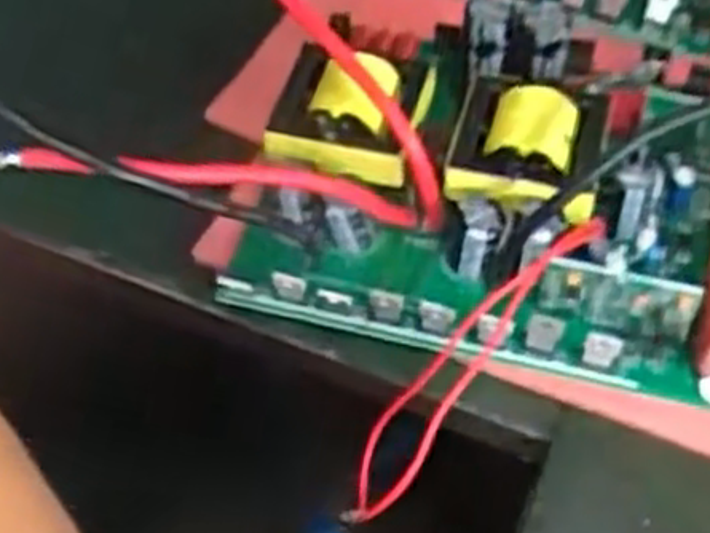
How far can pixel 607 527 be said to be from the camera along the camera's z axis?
0.32 metres

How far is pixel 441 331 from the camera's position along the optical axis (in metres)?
0.35

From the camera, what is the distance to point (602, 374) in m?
0.34

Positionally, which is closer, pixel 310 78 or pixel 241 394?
pixel 310 78

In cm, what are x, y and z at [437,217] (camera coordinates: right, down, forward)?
(2.8, -1.6, 37.5)

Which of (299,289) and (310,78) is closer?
(299,289)

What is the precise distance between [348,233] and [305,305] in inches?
1.06

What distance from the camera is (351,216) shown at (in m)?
0.35

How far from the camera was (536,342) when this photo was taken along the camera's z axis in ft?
1.12

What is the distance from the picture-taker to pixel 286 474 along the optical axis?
0.75 meters

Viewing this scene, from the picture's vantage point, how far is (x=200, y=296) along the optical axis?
0.37 metres

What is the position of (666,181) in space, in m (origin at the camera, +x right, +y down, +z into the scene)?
(0.108, -0.030, 0.385)

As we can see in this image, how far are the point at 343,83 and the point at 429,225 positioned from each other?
55mm

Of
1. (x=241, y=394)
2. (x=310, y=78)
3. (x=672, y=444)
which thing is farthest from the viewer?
(x=241, y=394)

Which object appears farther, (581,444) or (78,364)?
(78,364)

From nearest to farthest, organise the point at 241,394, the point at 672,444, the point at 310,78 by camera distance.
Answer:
the point at 672,444, the point at 310,78, the point at 241,394

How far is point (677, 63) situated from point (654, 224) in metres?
0.07

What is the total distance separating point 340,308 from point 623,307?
87 mm

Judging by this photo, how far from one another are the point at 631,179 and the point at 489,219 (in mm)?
52

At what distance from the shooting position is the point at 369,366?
0.36m

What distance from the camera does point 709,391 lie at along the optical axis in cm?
34.2

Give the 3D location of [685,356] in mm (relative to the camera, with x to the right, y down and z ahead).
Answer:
(103, 28, 348)

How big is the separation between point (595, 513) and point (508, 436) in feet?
0.13
